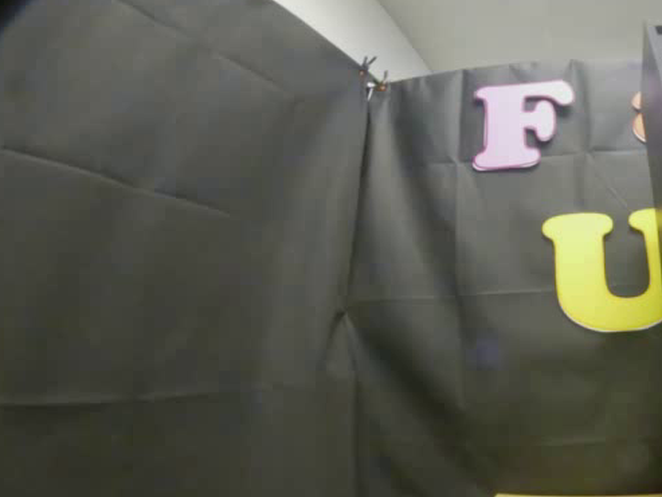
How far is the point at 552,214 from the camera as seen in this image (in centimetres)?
93.7

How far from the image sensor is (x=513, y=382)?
0.880 meters

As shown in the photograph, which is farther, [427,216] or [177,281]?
[427,216]

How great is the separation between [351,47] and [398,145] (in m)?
1.048

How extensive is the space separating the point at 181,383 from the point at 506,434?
75.5cm

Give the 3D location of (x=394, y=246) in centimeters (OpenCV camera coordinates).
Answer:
(17.1, -0.5, 114.3)

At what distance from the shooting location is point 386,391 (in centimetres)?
105.3

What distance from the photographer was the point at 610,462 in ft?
2.310

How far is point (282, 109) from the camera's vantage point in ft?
3.558

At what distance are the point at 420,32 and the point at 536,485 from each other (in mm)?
2866

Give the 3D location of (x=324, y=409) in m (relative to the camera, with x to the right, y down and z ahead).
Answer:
(-0.045, 0.446, 1.021)

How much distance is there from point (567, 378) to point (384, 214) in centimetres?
69.6

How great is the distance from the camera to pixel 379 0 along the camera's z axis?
7.252ft

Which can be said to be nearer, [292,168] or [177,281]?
[177,281]

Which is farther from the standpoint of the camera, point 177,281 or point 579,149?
point 579,149

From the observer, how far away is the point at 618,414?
2.350 ft

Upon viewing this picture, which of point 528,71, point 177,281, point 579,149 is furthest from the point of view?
point 528,71

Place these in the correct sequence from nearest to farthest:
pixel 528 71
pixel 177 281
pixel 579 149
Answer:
pixel 177 281
pixel 579 149
pixel 528 71

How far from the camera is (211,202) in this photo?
885 millimetres

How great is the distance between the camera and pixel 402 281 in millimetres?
1100

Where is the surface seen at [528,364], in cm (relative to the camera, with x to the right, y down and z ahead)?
(44.6, 30.9, 86.8)

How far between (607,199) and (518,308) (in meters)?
0.387

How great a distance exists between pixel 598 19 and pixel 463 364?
2.389m
